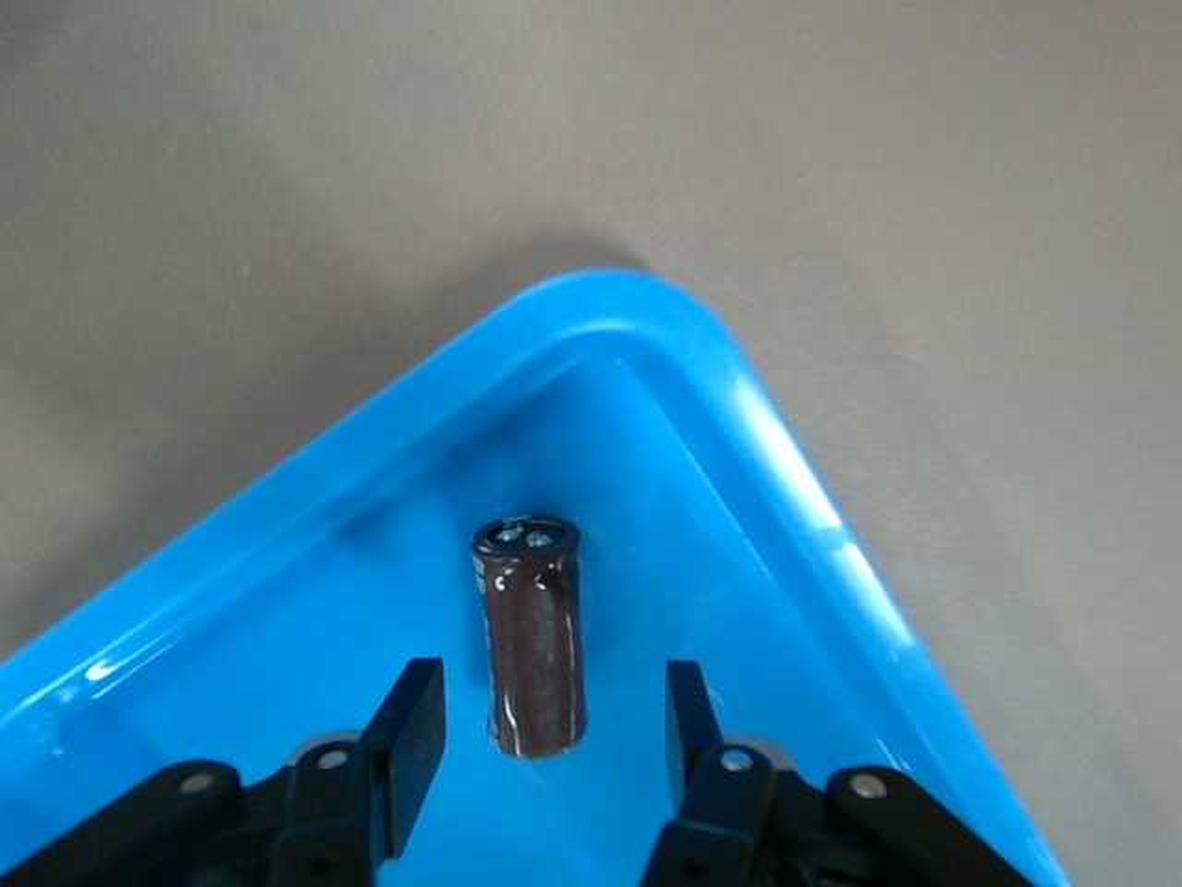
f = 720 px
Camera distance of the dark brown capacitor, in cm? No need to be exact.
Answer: 18
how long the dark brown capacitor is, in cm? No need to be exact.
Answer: 7
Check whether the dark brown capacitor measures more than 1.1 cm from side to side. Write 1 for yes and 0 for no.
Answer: 1
